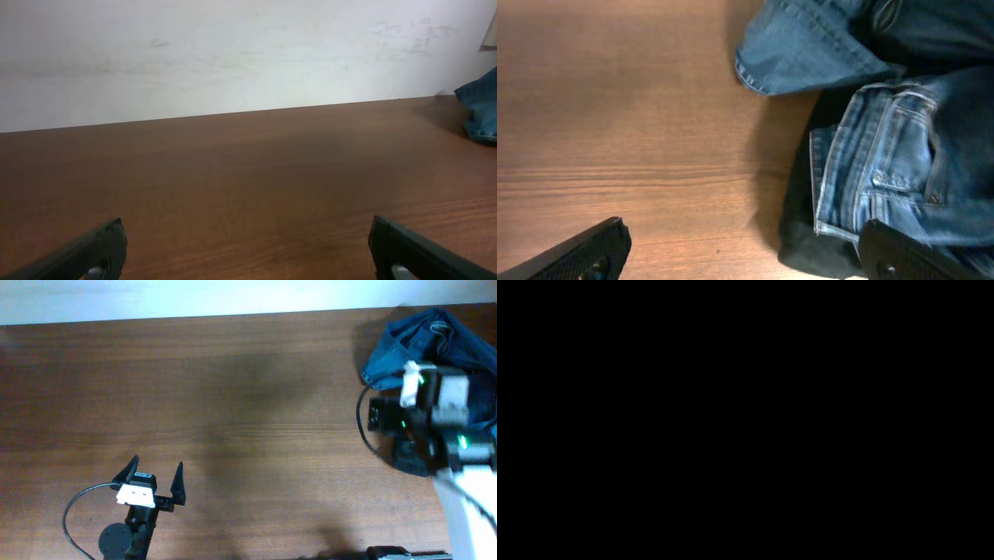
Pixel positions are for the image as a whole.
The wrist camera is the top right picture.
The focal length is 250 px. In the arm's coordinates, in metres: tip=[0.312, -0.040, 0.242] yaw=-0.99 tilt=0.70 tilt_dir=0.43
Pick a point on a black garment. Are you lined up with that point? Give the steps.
Black garment: pixel (799, 232)
Going straight down, the gripper lands at: (720, 214)
Gap right in the image ≈ 0.085 m
Gap up in the image ≈ -0.018 m
Image right, in the arm's axes = (cos(yaw), sin(yaw)) = (cos(-0.99), sin(-0.99)) = (0.549, -0.836)
Image up, in the arm's axes = (-sin(yaw), cos(yaw)) = (0.836, 0.549)
Move = gap right × image right + gap up × image up = 0.085 × (0.549, -0.836) + (-0.018) × (0.836, 0.549) = (0.032, -0.081) m
Goal = tip + move = (0.312, -0.040) + (0.032, -0.081) = (0.344, -0.121) m
Length of the move = √(0.032² + (-0.081)²) = 0.087 m
Lined up (within 0.02 m)? 0.087 ≥ 0.02, so no
